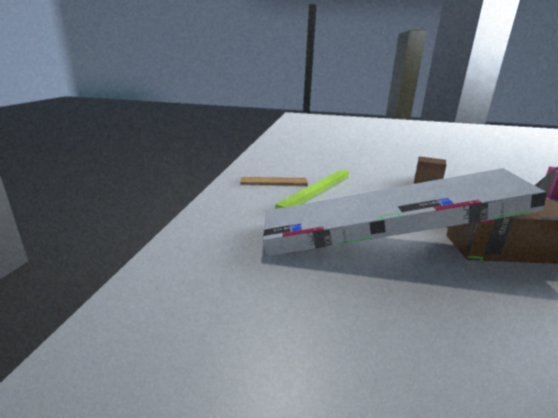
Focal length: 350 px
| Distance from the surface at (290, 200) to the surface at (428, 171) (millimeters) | 200 |
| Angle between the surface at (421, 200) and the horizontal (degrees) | 14 |
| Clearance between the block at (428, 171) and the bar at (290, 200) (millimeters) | 86 |
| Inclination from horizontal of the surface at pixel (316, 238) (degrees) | 90 |
